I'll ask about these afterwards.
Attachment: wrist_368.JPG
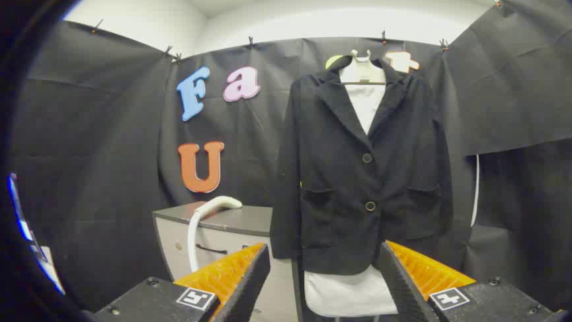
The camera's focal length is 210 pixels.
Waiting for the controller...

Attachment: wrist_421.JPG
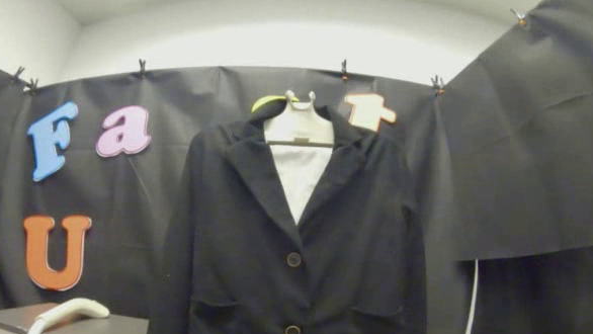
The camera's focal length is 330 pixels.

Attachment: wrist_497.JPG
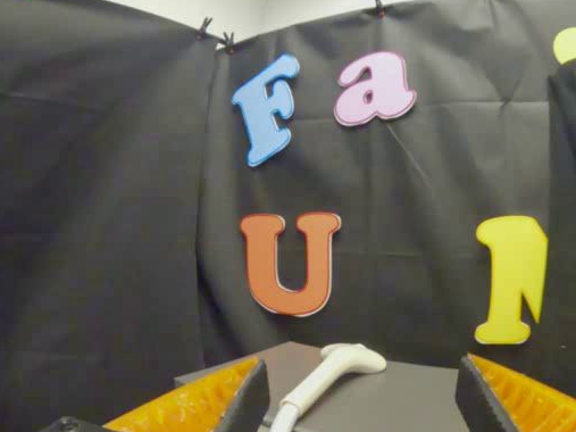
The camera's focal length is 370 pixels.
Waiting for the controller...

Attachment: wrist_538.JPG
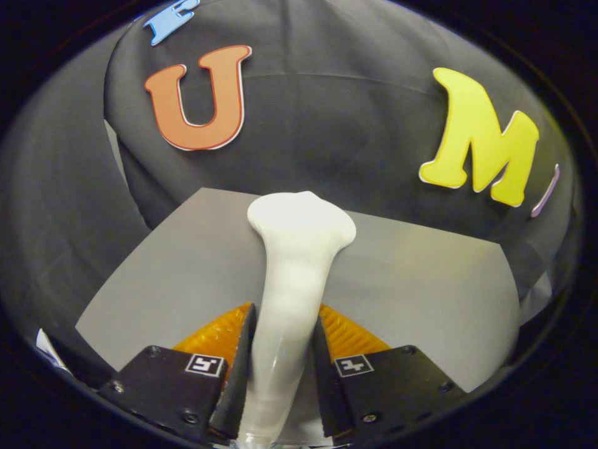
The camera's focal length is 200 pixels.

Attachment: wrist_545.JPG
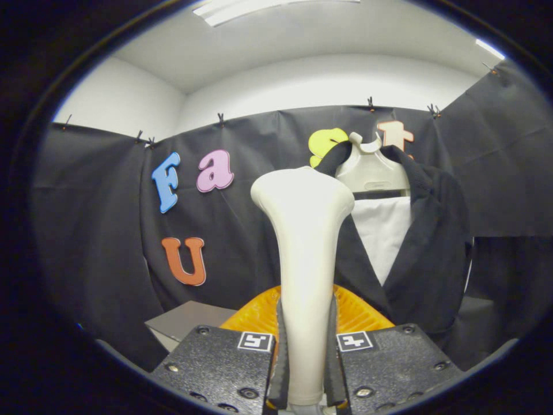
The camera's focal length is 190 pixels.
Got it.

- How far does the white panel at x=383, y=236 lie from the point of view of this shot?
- From the lens, the white panel at x=383, y=236 is about 253 mm away.
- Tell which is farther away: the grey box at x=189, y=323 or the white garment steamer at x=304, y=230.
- Of the grey box at x=189, y=323 and the white garment steamer at x=304, y=230, the more distant from the viewpoint is the grey box.
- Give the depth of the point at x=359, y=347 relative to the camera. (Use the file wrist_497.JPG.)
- The z-distance from the camera to the point at x=359, y=347 is 569 mm.
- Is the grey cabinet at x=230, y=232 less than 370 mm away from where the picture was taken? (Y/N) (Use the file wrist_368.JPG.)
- N.
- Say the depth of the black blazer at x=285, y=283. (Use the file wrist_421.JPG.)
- The distance from the camera to the black blazer at x=285, y=283 comes out to 470 mm.
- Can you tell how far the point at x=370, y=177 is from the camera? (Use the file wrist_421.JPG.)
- The point at x=370, y=177 is at a depth of 578 mm.
